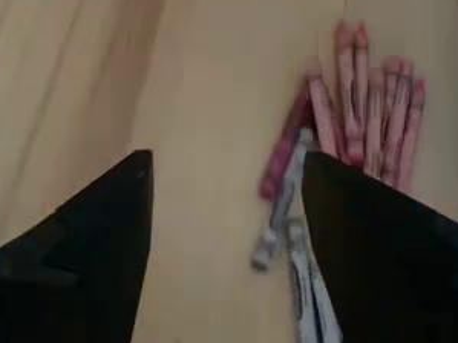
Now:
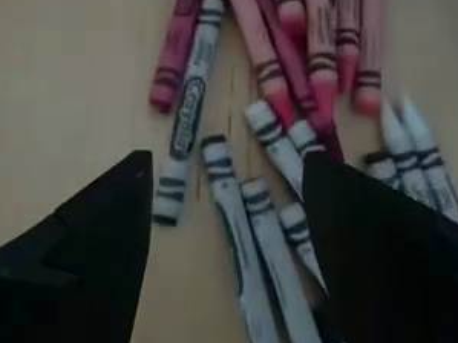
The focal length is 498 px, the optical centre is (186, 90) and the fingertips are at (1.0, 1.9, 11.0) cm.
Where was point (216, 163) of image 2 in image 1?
[295, 236]
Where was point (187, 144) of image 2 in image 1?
[280, 223]
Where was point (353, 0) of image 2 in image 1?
[395, 147]
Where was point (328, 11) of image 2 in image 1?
[378, 152]
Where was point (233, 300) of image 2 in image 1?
[293, 324]
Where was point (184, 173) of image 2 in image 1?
[275, 240]
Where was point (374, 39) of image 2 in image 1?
[405, 176]
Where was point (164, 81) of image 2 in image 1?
[269, 179]
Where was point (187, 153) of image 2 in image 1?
[279, 229]
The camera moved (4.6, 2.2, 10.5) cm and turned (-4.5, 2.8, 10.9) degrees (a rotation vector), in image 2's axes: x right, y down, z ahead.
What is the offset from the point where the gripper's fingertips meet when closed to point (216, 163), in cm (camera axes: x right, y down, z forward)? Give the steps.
Match in image 1: (295, 236)
Lens distortion: small
Without the rotation = (295, 236) rotated by (4.5, -2.8, -10.9) degrees = (289, 173)
Shift in x = 289 − 216 = 73 px
Pixels from centre = 289 − 186 = 103 px
Depth = (focal length × move right − pixels from centre × move ahead) / shift = (498 × 4.6 − 103 × 10.5) / 73 = (2290.8 − 1081.5) / 73 = 1209.3 / 73 = 16.6 cm
Right of the camera = (x − centre x) × depth / focal length = (216 − 186) × 16.6 / 498 = 1.0 cm
Down from the camera = (y − centre y) × depth / focal length = (163 − 90) × 16.6 / 498 = 2.4 cm
Offset = (right, down, depth) − fingertips = (1.0, 2.4, 16.6) − (1.0, 1.9, 11.0) = (0.0, 0.5, 5.6) cm
If I closed now, would that point be between the fingertips? no
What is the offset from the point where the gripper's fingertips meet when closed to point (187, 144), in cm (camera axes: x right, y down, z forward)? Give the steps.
Match in image 1: (280, 223)
Lens distortion: small
Without the rotation = (280, 223) rotated by (4.5, -2.8, -10.9) degrees = (273, 164)
Shift in x = 273 − 187 = 86 px
Pixels from centre = 273 − 186 = 87 px
Depth = (focal length × move right − pixels from centre × move ahead) / shift = (498 × 4.6 − 87 × 10.5) / 86 = (2290.8 − 913.5) / 86 = 1377.3 / 86 = 16.0 cm
Right of the camera = (x − centre x) × depth / focal length = (187 − 186) × 16.0 / 498 = 0.0 cm
Down from the camera = (y − centre y) × depth / focal length = (144 − 90) × 16.0 / 498 = 1.7 cm
Offset = (right, down, depth) − fingertips = (0.0, 1.7, 16.0) − (1.0, 1.9, 11.0) = (-1.0, -0.2, 5.0) cm
If I closed now, would that point be between the fingertips? no
